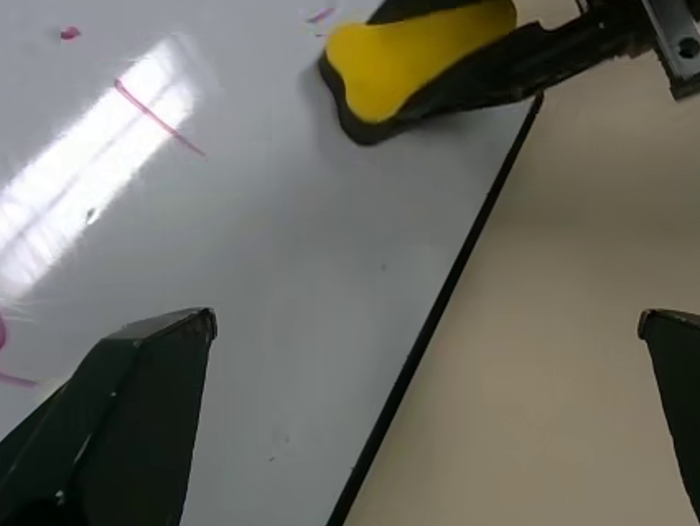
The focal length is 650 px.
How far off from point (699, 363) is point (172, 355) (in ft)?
0.23

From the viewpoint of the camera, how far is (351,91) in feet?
0.67

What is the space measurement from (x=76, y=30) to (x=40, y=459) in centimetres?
15.9

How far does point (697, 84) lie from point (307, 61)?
127 millimetres

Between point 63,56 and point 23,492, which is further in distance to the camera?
point 63,56

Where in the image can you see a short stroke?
(160, 121)

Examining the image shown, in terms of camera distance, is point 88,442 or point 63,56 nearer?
point 88,442

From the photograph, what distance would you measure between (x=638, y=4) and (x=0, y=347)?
0.18m

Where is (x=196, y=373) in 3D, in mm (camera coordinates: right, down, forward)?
(-23, 16, 97)

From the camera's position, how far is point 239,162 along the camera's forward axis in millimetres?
204

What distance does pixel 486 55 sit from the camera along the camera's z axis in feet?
0.62

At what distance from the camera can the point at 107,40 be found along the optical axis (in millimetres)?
192

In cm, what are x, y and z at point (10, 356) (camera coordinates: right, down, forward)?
(-7.9, 2.2, 15.3)

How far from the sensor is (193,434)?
95 millimetres

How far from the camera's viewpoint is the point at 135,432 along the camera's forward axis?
7.2 centimetres

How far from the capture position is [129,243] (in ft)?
0.58

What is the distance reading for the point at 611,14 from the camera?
7.01 inches
